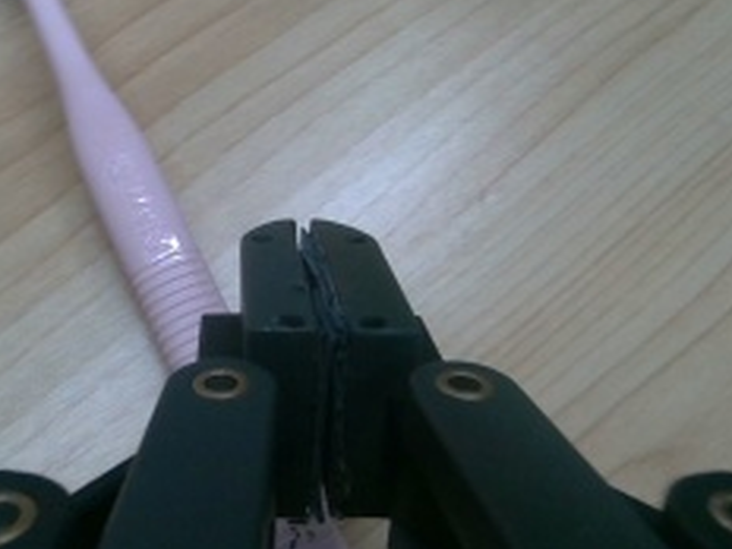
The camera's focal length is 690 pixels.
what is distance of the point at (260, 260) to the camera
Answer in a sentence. It's about 3.8 inches away.
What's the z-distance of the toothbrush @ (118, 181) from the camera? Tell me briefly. Roughly 4.6 inches from the viewpoint.
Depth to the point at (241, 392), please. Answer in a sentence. It's about 2.9 inches away.
